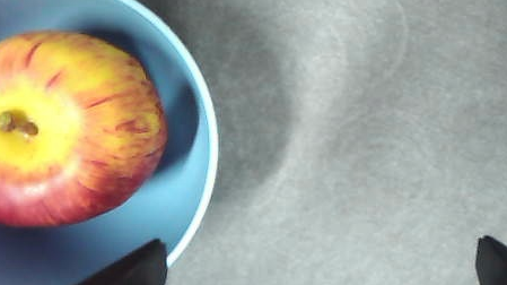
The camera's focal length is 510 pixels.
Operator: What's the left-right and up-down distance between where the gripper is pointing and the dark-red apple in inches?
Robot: Left by 3.6 inches and up by 0.5 inches
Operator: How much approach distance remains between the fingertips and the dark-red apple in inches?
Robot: 2.2 inches
